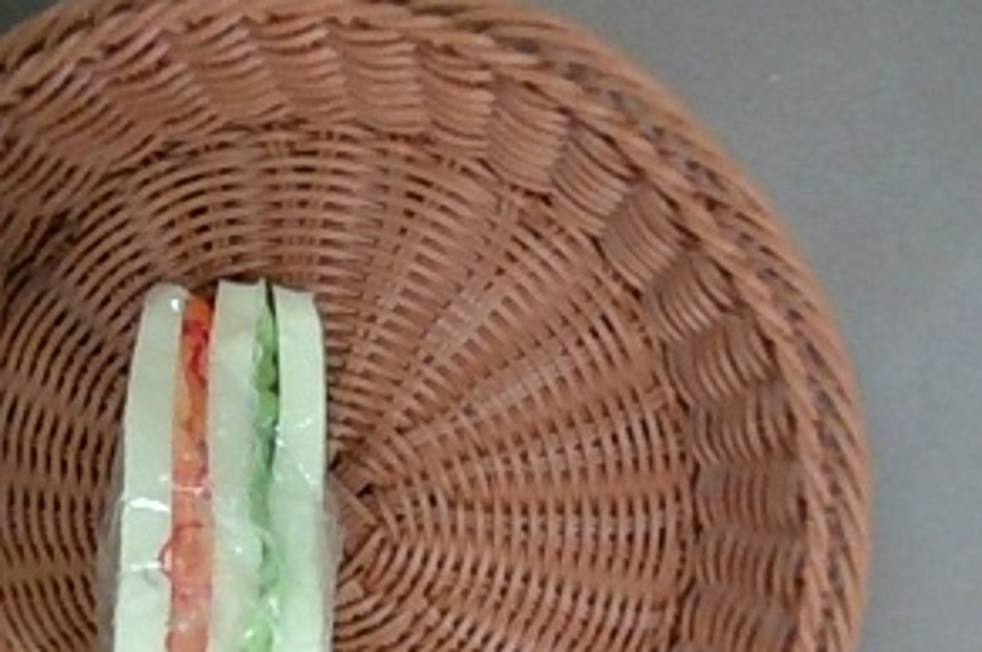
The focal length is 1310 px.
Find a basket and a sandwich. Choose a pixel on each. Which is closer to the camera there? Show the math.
Basket: at (603, 475), depth ≈ 36.4 cm
Sandwich: at (223, 509), depth ≈ 31.3 cm
Depths: 31.3 < 36.4
Answer: sandwich
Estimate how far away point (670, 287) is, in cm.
33.7
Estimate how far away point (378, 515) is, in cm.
37.1
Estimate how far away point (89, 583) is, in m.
0.387
